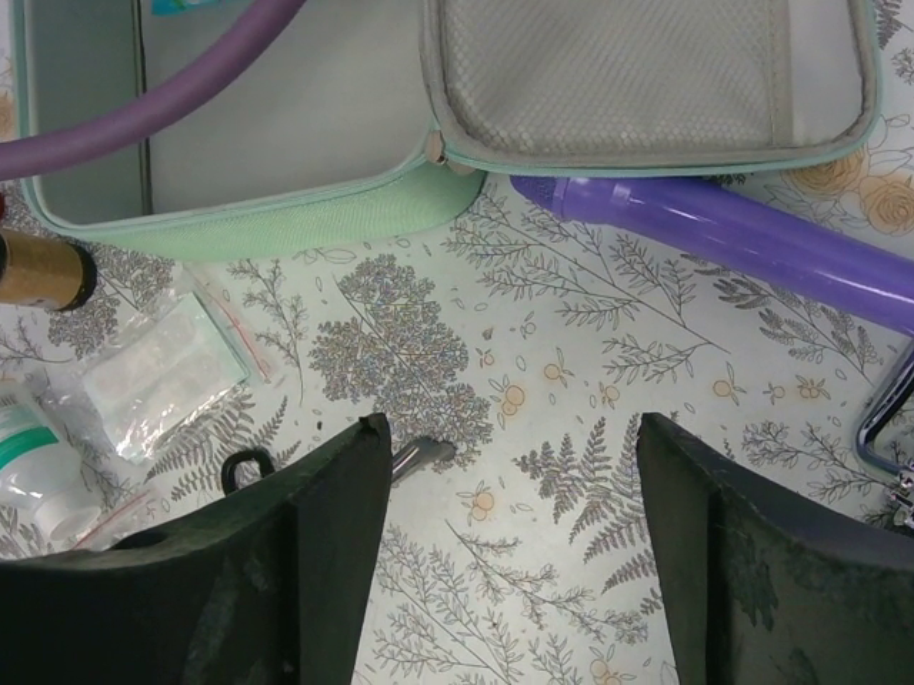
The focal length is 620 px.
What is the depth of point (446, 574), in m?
0.342
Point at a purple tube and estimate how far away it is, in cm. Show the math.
Position in the image: (727, 229)
Opposite edges: (751, 276), (774, 210)
Size in the image = √((774 − 751)² + (276 − 210)²) = 70 px
True size ≈ 3.1 cm
Depth = focal length × true size ÷ size in the image = 620 × 3.1 ÷ 70 = 27.5 cm
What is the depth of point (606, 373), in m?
0.329
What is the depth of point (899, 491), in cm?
26.8
